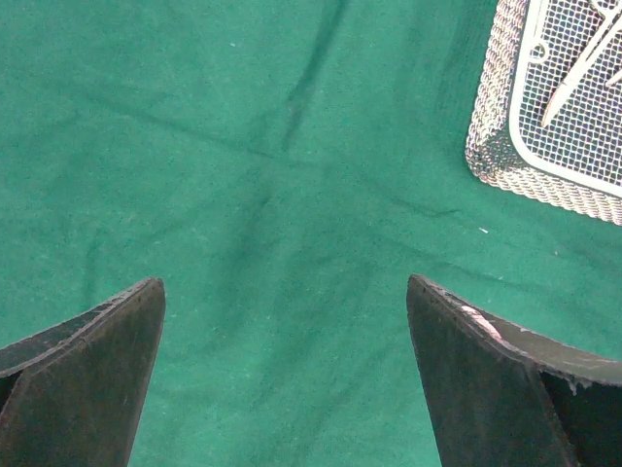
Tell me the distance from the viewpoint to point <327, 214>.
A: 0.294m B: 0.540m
A
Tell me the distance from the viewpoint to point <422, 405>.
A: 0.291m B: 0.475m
A
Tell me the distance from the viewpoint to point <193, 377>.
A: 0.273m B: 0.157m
A
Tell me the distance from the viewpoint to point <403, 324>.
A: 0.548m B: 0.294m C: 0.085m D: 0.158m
B
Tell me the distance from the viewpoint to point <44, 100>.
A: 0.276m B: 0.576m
A
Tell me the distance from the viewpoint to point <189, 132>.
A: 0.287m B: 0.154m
A
